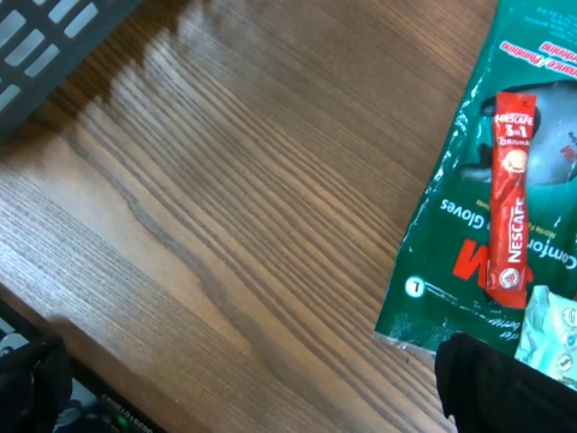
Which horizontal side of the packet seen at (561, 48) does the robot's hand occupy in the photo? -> left
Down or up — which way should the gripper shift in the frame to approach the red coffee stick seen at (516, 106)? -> up
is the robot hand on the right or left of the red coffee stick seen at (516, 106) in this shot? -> left
